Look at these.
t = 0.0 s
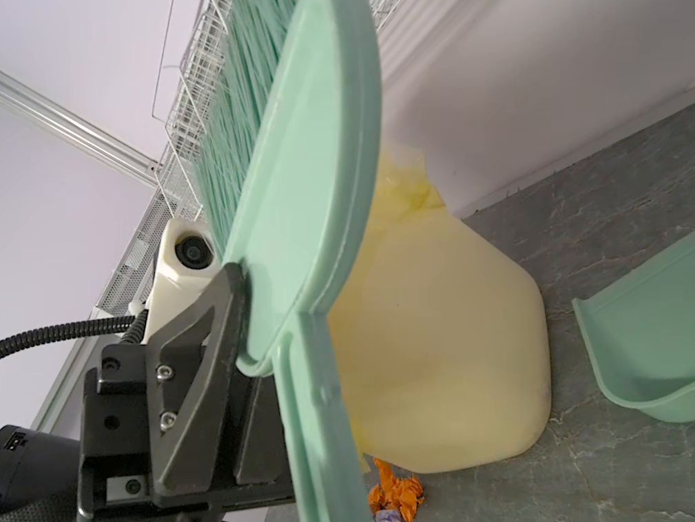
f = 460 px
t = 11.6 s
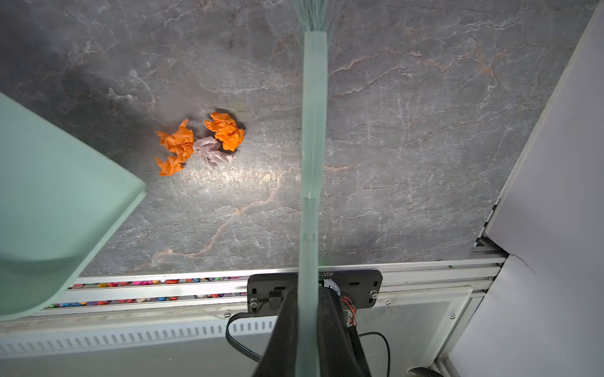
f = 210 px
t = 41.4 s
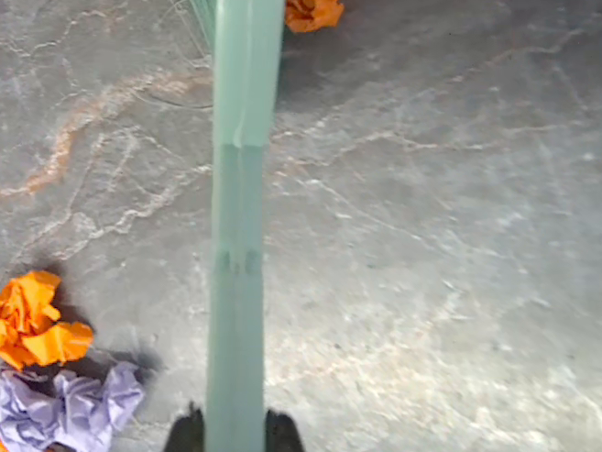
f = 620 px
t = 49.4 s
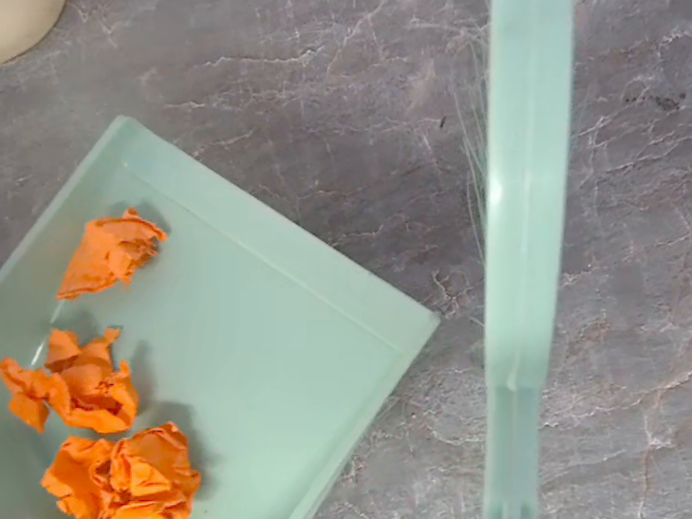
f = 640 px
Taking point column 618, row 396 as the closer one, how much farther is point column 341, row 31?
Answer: 9.5 cm
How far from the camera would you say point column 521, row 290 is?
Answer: 8.2 cm
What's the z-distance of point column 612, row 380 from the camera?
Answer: 27.0 cm
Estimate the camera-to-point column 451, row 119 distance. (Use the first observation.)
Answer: 56.9 cm
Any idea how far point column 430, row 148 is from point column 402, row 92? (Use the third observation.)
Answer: 1.7 cm
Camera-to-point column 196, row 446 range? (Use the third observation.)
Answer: 8.9 cm
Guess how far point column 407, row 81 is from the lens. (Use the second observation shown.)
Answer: 21.2 cm
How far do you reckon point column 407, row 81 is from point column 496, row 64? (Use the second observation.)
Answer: 9.8 cm
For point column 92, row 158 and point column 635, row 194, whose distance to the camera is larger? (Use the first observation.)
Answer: Point column 92, row 158
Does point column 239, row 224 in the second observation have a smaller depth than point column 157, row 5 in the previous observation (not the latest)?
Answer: No
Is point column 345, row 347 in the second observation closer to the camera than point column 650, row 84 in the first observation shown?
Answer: Yes
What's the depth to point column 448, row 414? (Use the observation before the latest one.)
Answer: 20.2 cm
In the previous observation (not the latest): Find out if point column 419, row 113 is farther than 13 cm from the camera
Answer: Yes
